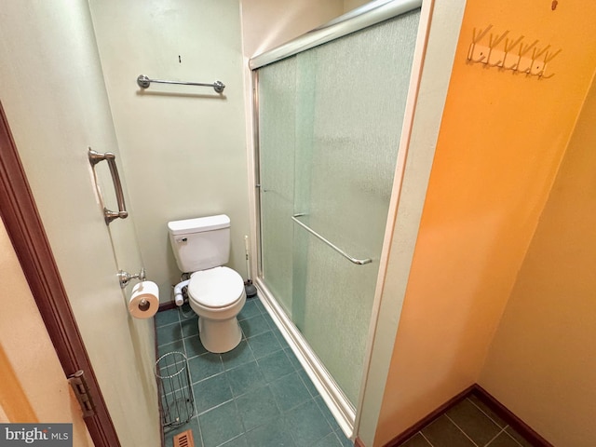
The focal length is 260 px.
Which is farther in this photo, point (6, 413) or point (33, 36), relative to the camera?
point (33, 36)

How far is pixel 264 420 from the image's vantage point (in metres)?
1.33

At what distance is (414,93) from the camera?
684mm

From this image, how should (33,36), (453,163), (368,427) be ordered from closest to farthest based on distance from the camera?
1. (33,36)
2. (453,163)
3. (368,427)

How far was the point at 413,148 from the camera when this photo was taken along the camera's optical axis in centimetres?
71

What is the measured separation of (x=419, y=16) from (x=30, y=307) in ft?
3.38

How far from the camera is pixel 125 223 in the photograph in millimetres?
1255

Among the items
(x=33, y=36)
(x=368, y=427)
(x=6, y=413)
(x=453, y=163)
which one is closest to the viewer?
(x=6, y=413)

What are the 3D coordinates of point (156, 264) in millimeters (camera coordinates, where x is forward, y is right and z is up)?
(1905, -1027, -295)

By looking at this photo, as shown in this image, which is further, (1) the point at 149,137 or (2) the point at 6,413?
(1) the point at 149,137

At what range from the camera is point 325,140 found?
1.20 m

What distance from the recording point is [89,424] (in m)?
0.48

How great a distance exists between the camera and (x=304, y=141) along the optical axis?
1370 mm

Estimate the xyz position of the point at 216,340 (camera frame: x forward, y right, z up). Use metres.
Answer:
(1.67, -0.52, -0.74)

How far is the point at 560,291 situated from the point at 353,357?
2.96ft

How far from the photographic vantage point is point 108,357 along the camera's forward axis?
597mm

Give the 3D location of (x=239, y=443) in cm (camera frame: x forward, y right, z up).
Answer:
(123, -27, -103)

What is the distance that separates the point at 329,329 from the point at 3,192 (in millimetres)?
1361

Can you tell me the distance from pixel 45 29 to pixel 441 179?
96cm

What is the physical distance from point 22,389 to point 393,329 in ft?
2.94

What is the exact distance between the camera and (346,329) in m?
1.25

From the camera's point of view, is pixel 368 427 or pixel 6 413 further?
pixel 368 427

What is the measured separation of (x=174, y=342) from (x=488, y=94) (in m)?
2.06
